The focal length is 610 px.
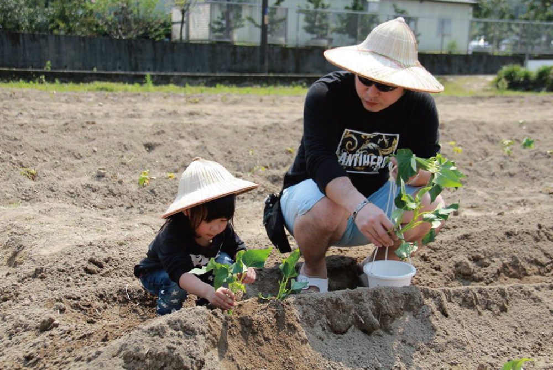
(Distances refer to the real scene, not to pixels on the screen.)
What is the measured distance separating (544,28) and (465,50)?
284 cm

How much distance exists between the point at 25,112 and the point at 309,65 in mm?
10897

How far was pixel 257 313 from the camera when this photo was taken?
253 centimetres

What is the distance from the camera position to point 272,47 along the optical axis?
16.0 metres

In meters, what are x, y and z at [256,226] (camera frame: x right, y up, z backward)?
(-0.15, -0.31, -4.55)

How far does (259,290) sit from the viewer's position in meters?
3.41

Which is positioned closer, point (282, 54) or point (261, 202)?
point (261, 202)

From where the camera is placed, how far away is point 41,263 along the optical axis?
3.33m

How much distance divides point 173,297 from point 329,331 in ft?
2.54

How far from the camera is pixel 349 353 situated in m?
2.55

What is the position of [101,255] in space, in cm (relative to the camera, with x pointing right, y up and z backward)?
(-100, -40, -348)

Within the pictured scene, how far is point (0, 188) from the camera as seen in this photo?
4.59 meters

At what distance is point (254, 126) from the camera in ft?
22.4

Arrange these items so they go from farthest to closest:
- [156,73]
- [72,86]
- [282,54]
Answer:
1. [282,54]
2. [156,73]
3. [72,86]

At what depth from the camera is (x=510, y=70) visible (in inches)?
626

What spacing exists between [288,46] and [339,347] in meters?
16.8

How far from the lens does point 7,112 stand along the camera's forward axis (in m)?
6.21

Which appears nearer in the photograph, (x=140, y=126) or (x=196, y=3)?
(x=140, y=126)

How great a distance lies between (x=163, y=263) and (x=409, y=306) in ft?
3.78

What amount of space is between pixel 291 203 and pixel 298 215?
9cm

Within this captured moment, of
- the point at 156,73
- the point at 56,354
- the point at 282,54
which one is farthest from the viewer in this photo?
the point at 282,54

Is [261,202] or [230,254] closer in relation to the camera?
[230,254]

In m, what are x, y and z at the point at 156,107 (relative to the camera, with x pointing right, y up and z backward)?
(-1.50, 0.97, -7.64)
